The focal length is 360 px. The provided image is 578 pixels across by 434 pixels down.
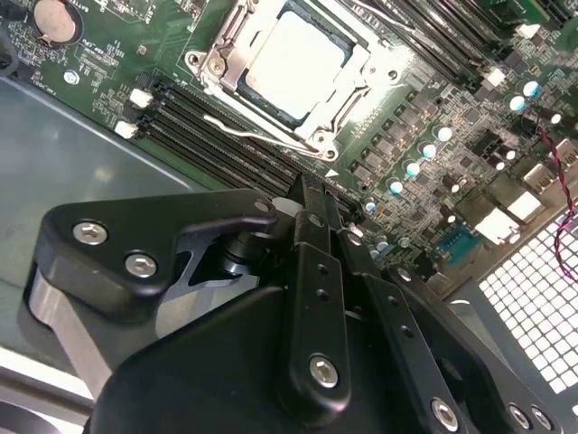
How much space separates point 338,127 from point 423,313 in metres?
0.131

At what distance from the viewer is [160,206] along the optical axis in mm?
88

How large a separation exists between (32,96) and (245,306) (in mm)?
196

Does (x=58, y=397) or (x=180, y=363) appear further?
(x=58, y=397)

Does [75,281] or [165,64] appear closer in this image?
[75,281]

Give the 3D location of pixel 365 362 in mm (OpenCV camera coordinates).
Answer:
(17, 32, 77)

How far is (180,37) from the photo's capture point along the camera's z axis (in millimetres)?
189

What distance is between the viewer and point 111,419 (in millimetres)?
49

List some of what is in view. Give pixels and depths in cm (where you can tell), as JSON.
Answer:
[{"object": "cpu cover", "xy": [362, 81], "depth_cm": 19.7}, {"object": "thin wire locking lever", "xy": [243, 136]}]

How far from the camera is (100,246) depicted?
0.227 ft

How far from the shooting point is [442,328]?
9.8 centimetres

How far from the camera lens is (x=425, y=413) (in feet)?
0.204

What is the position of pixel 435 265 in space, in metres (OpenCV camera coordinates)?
(0.102, 0.034, 0.245)

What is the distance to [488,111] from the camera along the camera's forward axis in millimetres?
207

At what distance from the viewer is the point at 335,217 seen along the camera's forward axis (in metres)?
0.134

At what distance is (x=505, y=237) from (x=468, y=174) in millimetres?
44

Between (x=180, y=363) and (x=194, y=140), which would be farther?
(x=194, y=140)

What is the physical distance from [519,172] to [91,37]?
0.255 metres
